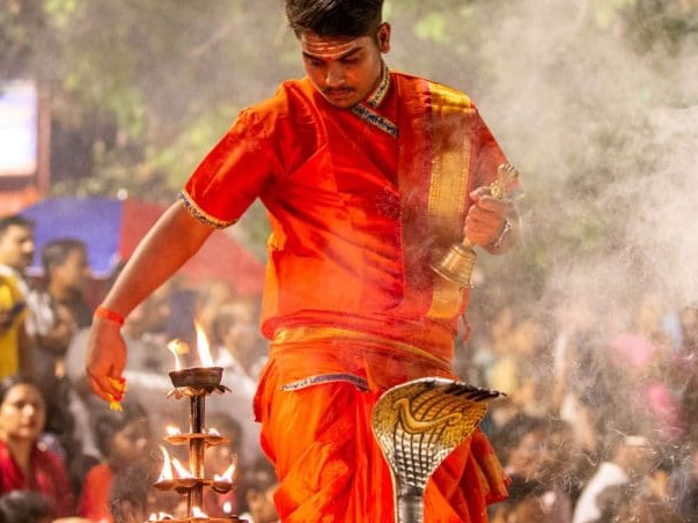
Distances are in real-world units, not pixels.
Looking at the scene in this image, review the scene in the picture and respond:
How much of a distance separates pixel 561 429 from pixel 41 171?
15.1 feet

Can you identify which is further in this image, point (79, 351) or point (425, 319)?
point (79, 351)

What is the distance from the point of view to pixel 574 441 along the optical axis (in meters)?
15.1

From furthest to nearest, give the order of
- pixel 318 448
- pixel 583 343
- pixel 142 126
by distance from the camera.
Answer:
pixel 142 126 → pixel 583 343 → pixel 318 448

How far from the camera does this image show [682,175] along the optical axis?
15019 mm

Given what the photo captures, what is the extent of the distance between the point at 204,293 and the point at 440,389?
451 inches

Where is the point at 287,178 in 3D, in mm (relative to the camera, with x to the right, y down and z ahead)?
(-176, -238, 8163)

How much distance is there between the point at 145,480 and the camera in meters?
16.2

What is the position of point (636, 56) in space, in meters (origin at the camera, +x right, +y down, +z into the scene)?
(1.80, -1.29, 17.80)

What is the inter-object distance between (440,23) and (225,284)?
2.17m

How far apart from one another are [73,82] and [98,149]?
0.47 meters

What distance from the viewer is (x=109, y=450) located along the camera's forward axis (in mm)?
16338

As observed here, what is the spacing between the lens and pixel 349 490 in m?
7.75

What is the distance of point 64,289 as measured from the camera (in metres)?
17.1

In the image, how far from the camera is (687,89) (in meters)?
17.3

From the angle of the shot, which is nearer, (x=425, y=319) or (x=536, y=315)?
(x=425, y=319)

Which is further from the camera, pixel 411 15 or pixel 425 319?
pixel 411 15

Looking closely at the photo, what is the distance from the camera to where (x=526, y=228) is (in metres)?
17.2

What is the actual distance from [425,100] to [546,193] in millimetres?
8591

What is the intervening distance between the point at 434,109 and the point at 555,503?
7256 millimetres

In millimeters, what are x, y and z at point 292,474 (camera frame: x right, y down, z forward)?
(-156, 587, 7811)

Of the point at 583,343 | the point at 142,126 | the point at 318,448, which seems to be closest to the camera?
the point at 318,448

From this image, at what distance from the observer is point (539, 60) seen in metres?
17.9
